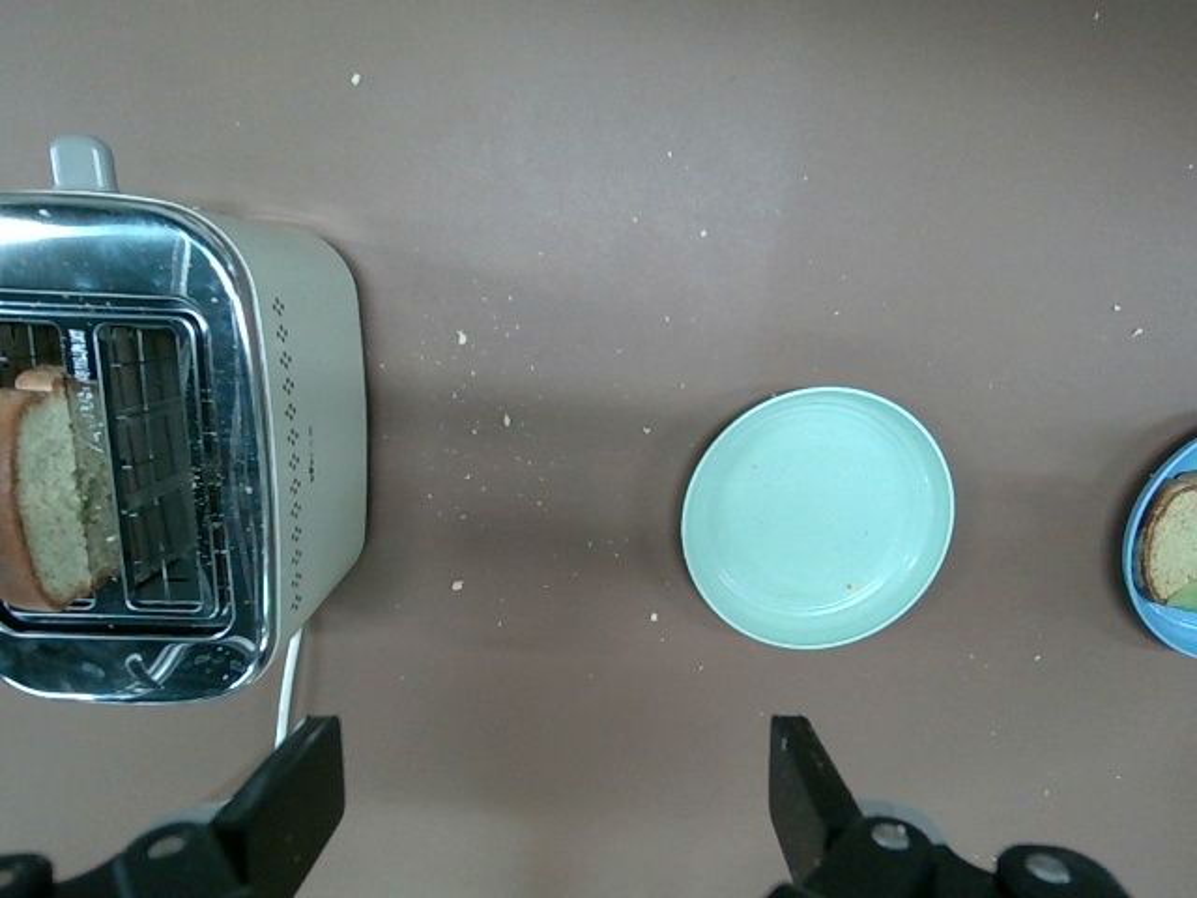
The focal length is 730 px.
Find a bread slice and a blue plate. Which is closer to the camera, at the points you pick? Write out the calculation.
Bread slice: at (60, 543), depth ≈ 32.1 cm
Blue plate: at (820, 504), depth ≈ 53.7 cm
Compare the depths: 32.1 < 53.7
Closer to the camera: bread slice
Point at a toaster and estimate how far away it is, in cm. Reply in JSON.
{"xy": [206, 328], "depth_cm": 32.2}
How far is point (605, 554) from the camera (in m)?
0.547
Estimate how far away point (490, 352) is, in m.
0.510
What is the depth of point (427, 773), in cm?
58.7
